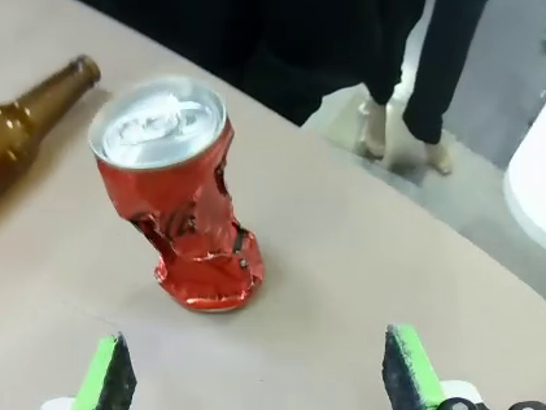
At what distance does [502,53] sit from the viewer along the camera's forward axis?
186.9 cm

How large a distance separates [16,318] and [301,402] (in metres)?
0.172

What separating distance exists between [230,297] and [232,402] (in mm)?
55

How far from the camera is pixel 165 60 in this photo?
38.8 centimetres

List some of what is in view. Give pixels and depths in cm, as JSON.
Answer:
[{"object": "red can", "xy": [180, 193], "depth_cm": 16.8}]

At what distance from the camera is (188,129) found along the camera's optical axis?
0.164 m

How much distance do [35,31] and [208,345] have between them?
38.1 centimetres

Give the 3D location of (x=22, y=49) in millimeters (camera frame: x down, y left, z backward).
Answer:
(-156, 247, -406)

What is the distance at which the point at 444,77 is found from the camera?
118.8cm

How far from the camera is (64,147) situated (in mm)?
326

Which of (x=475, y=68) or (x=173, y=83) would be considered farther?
(x=475, y=68)

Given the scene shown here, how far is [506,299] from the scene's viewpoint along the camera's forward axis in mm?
261

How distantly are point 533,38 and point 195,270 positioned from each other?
7.775 feet

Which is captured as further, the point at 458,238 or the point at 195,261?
the point at 458,238

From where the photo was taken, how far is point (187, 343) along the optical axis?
0.798ft

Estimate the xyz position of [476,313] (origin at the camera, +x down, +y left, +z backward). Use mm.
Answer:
(63, -120, -255)

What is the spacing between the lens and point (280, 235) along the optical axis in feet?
0.933

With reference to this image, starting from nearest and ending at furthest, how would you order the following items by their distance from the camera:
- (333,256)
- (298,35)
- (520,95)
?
1. (333,256)
2. (298,35)
3. (520,95)
